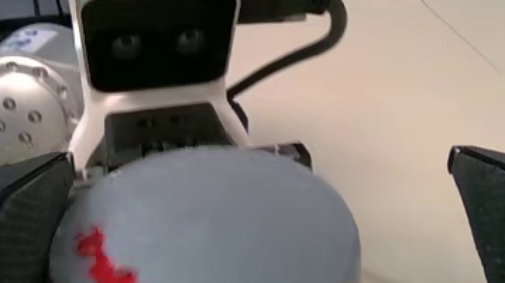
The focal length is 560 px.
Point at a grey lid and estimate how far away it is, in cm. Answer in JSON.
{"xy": [239, 241], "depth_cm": 8.3}
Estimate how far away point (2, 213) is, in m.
0.07
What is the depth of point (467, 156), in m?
0.10
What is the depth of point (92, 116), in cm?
17.6
